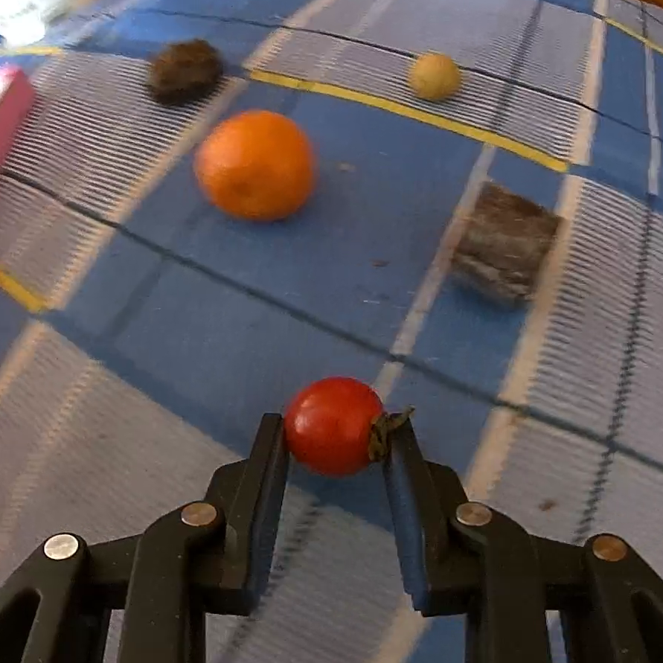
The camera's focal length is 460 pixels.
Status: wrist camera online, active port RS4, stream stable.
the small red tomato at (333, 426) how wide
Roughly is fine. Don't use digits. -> Twenty-two millimetres.
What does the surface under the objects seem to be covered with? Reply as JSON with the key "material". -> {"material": "woven fabric"}
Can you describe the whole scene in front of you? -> My two dark gripper fingers are around a small red tomato above a blue and grey checked cloth. Farther back are an orange citrus fruit, a small yellowish round item, a grey-brown blocky piece and a dark brown lump. Part of something pink shows at the left edge.
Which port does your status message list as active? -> The active port is RS4.
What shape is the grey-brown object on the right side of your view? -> Roughly a block
